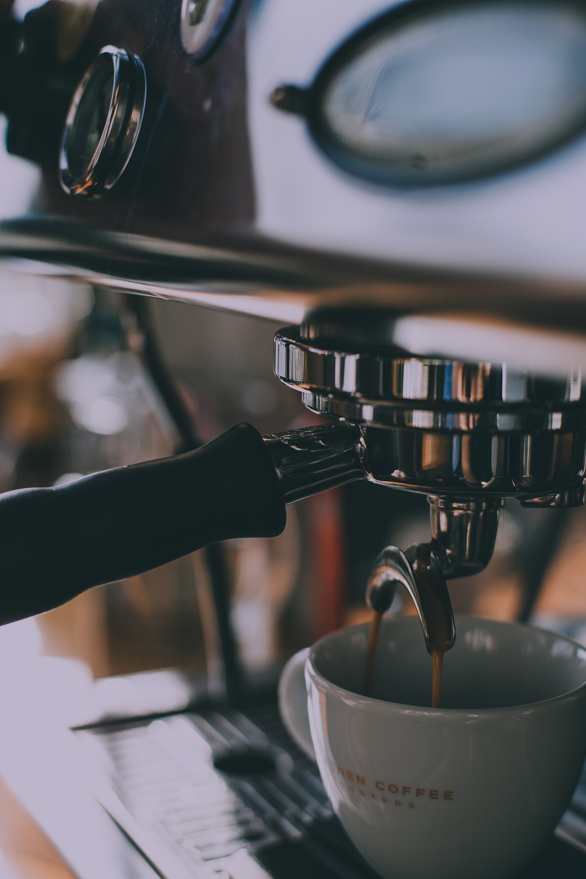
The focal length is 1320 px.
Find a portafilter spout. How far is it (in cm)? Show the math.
Location: (418, 589)
Edges: (382, 550), (453, 642)
Size in pixels = √((453 − 382)² + (642 − 550)²) = 116 px
Physical size ≈ 3.6 cm
Distance from the camera = focal length × physical size / size in pixels = 1320 × 3.6 / 116 = 41.0 cm
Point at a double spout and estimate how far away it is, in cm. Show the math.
Location: (436, 565)
Edges: (384, 613), (484, 500)
Size in pixels = √((484 − 384)² + (613 − 500)²) = 151 px
Physical size ≈ 4.6 cm
Distance from the camera = focal length × physical size / size in pixels = 1320 × 4.6 / 151 = 40.2 cm
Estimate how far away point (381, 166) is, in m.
0.283
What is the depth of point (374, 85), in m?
0.292
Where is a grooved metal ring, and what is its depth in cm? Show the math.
Location: (103, 121)
Edges: (80, 195), (124, 51)
Size in pixels = √((124 − 80)² + (195 − 51)²) = 151 px
Physical size ≈ 4.4 cm
Distance from the camera = focal length × physical size / size in pixels = 1320 × 4.4 / 151 = 38.5 cm
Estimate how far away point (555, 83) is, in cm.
26.5
